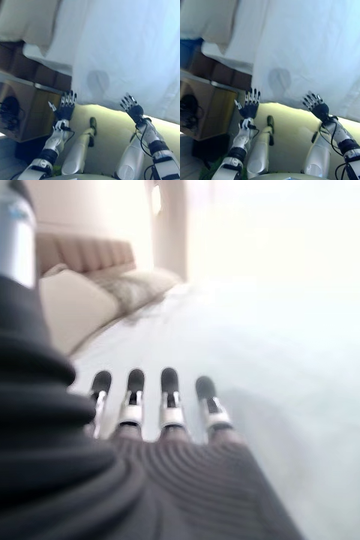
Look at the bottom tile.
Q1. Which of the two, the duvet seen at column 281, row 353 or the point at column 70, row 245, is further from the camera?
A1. the point at column 70, row 245

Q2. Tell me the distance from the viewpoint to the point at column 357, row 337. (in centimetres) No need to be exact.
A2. about 46 centimetres

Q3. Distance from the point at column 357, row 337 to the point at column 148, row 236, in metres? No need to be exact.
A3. about 2.60 metres

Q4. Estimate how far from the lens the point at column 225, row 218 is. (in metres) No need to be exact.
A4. about 2.73 metres

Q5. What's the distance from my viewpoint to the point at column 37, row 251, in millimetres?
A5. about 914 millimetres

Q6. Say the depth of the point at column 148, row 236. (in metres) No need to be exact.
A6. about 2.56 metres

